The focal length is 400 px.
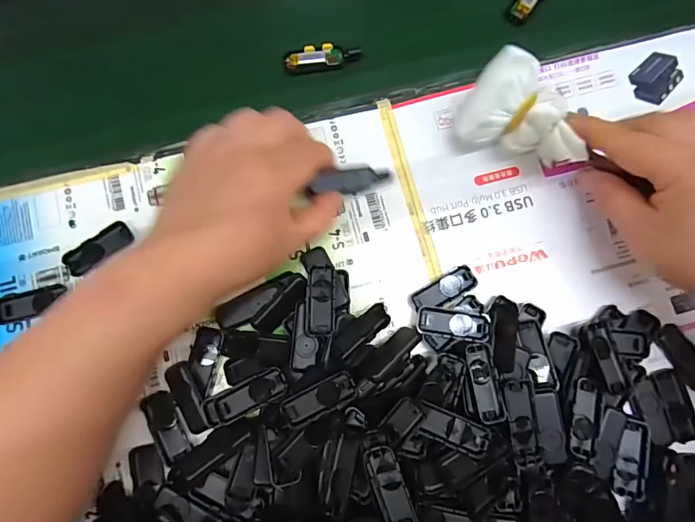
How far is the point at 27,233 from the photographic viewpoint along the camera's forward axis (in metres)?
0.277

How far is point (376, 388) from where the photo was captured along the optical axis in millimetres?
251

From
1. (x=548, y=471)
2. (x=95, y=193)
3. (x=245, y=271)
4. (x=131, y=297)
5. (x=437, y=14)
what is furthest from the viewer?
(x=437, y=14)

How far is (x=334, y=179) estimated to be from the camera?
275mm

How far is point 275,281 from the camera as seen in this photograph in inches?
10.77

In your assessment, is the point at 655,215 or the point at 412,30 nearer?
the point at 655,215

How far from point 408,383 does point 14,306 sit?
10.41 inches

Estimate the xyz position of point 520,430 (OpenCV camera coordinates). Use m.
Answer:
(0.105, 0.103, 0.244)

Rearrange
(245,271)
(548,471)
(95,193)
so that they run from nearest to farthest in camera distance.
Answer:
1. (245,271)
2. (548,471)
3. (95,193)

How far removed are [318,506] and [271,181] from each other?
18.7 centimetres

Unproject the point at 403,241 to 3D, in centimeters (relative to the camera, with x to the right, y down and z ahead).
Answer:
(4.0, -1.4, 28.5)

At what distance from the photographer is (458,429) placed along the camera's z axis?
24.1cm

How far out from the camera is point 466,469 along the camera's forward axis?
0.235 metres

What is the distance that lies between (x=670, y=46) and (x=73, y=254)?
0.457 m

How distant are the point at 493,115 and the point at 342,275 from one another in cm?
14.3

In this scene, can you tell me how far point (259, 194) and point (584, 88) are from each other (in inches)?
10.16

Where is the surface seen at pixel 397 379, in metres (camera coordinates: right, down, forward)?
(0.031, 0.074, 0.252)

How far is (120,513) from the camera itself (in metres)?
0.244

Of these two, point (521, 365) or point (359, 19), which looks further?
point (359, 19)

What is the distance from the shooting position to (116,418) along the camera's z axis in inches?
8.72

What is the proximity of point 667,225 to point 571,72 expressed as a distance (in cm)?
14.0

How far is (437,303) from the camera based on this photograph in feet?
0.904

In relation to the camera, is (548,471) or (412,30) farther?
(412,30)
